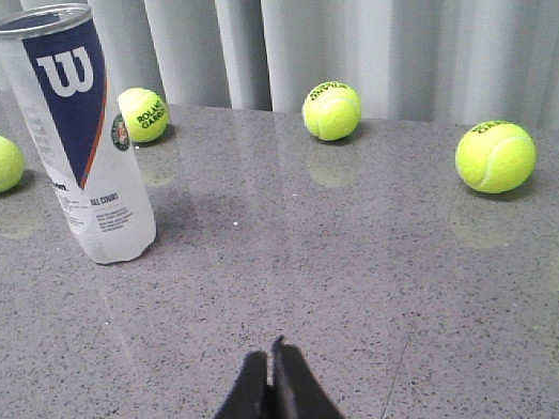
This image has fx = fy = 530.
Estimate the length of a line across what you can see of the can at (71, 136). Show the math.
True span ≈ 6.8 cm
Edge pixels: (36, 147), (123, 121)
Span in pixels = √((123 - 36)² + (147 - 121)²) = 91 px
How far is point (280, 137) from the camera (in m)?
0.662
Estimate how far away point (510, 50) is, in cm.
58.5
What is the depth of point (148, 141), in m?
0.689
